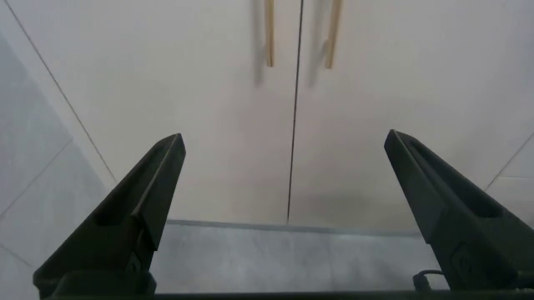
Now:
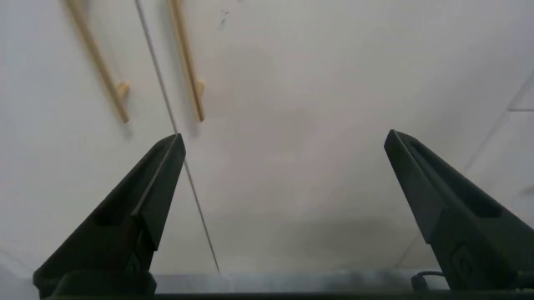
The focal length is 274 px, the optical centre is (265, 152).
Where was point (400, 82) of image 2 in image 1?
[491, 41]
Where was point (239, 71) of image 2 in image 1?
[367, 27]
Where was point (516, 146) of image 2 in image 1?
out of view
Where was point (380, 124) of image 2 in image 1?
[466, 80]
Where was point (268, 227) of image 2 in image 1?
[343, 177]
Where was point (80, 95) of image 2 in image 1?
[237, 43]
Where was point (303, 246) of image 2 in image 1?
[368, 200]
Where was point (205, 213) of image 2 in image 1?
[295, 160]
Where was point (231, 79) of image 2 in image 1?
[358, 34]
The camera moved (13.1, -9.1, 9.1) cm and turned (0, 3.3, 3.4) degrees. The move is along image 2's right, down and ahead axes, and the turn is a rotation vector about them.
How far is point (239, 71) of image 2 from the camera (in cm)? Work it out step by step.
Match in image 1: (367, 27)
Lens distortion: small
Corrected for the turn = (367, 27) rotated by (0, -3.3, -3.4) degrees = (342, 24)
Shift in x = 342 - 239 = 103 px
Pixels from centre = 342 - 265 = 77 px
Depth = (focal length · move right - pixels from centre · move ahead) / shift = (274 · 13.1 - 77 · 9.1) / 103 = (3589.4 - 700.7) / 103 = 2888.7 / 103 = 28.0 cm
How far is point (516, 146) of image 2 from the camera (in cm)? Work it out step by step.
Match in image 1: out of view, so can't triangulate
Depth ≈ 36.5 cm
